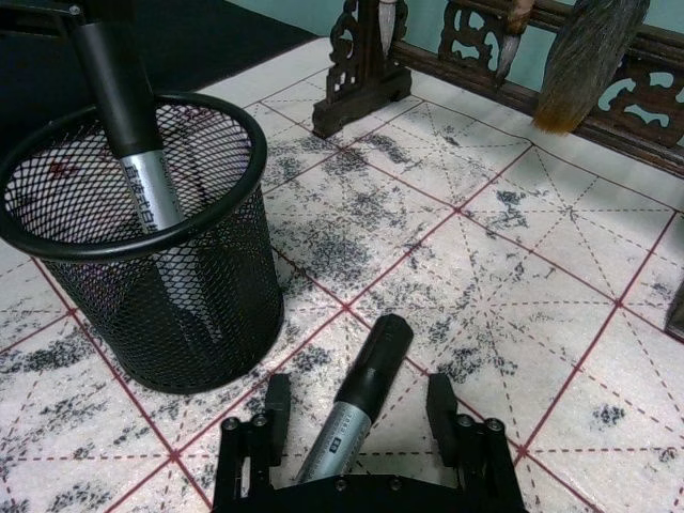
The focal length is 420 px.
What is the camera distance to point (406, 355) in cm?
19.6

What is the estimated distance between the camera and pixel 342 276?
22.7 cm

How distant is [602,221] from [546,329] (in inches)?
3.76

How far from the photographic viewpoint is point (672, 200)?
0.873ft

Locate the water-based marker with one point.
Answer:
(377,361)

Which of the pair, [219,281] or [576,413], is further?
[576,413]

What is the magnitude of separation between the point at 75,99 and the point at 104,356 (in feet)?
0.858

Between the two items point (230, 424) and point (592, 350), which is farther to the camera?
point (592, 350)

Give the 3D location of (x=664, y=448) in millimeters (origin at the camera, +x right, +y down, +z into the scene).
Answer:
(130, 77, 167)

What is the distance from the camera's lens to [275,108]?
341 mm

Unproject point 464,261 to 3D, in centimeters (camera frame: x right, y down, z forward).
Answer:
(6.9, 0.3, 23.3)

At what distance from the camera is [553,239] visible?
0.243 meters

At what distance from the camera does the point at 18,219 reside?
13.2cm

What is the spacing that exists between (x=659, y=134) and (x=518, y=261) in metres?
0.090

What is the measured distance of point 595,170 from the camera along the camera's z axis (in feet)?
0.941

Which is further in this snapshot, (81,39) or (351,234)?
(351,234)

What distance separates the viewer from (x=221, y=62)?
39.6cm

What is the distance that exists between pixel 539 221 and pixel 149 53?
389 mm
